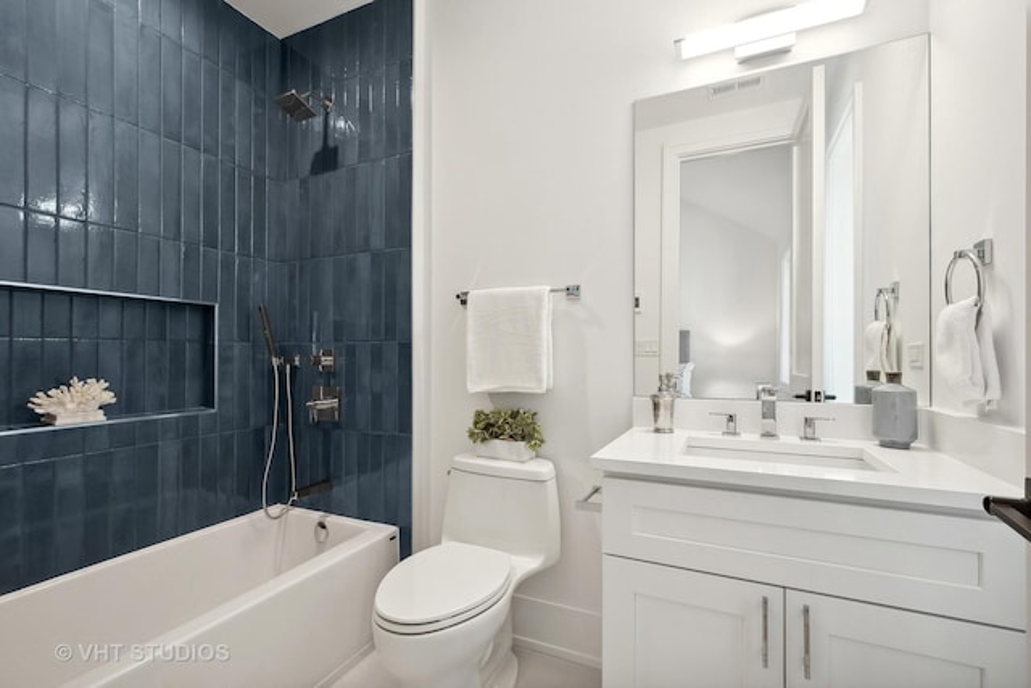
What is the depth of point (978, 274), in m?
1.128
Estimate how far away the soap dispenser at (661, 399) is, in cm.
158.3
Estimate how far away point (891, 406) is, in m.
1.309
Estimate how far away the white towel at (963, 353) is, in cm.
107.0
